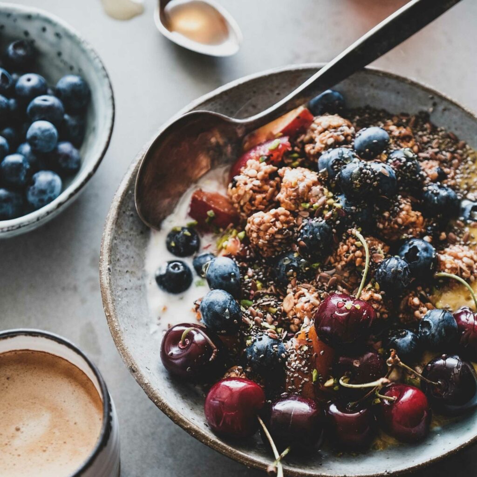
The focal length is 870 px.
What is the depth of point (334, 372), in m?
0.337
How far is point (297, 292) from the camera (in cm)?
34.8
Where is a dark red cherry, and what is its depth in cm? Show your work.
Position in the image: (234, 407)
Endpoints: (220, 434), (249, 379)
Size in the image = sqrt((249 - 220)^2 + (434 - 379)^2) = 62 px
Real size: about 2.4 cm
Distance = focal length * real size / size in the image = 870 * 2.4 / 62 = 33.7 cm
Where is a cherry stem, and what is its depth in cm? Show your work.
Position in the image: (365, 262)
Endpoints: (358, 297), (360, 232)
Size in the image = sqrt((360 - 358)^2 + (297 - 232)^2) = 65 px
Real size: about 2.5 cm
Distance = focal length * real size / size in the image = 870 * 2.5 / 65 = 33.5 cm
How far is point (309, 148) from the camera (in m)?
0.370
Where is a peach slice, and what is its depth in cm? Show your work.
Position in the image: (280, 127)
Endpoints: (243, 143), (312, 114)
Size in the image = sqrt((312 - 243)^2 + (143 - 114)^2) = 75 px
Real size: about 3.2 cm
Distance = focal length * real size / size in the image = 870 * 3.2 / 75 = 37.1 cm
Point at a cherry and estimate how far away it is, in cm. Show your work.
Position in the image: (346, 314)
Endpoints: (336, 346), (365, 240)
Size in the image = sqrt((365 - 336)^2 + (346 - 240)^2) = 110 px
Real size: about 4.1 cm
Distance = focal length * real size / size in the image = 870 * 4.1 / 110 = 32.4 cm
